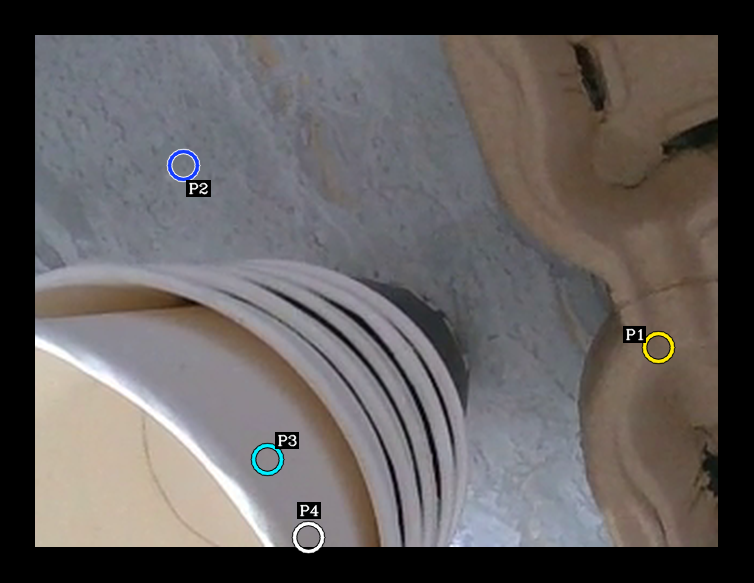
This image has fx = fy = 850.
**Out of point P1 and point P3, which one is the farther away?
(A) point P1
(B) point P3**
A

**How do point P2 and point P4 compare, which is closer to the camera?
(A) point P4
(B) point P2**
A

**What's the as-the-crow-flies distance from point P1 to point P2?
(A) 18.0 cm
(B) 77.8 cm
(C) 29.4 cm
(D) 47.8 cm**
A

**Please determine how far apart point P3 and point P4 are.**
1.0 cm

